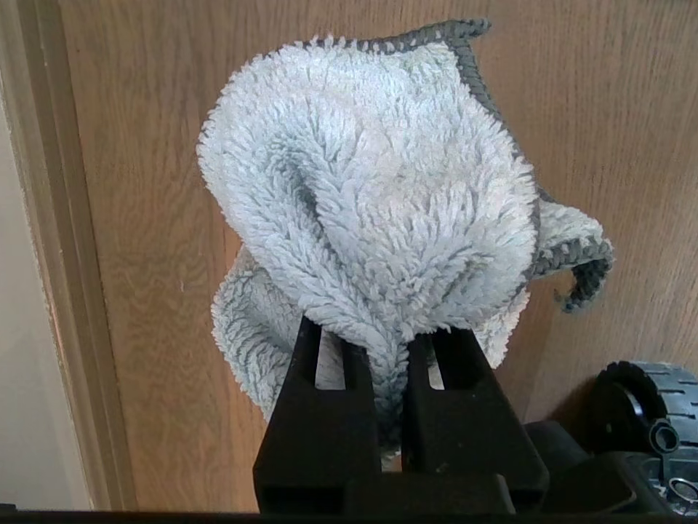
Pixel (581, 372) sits 22.4 in from the camera.
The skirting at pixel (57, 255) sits 16.8 in from the camera.
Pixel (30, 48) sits 14.5 in from the camera.
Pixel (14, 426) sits 15.9 in from the camera.
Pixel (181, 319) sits 20.8 in from the camera.
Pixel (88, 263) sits 18.6 in from the camera.
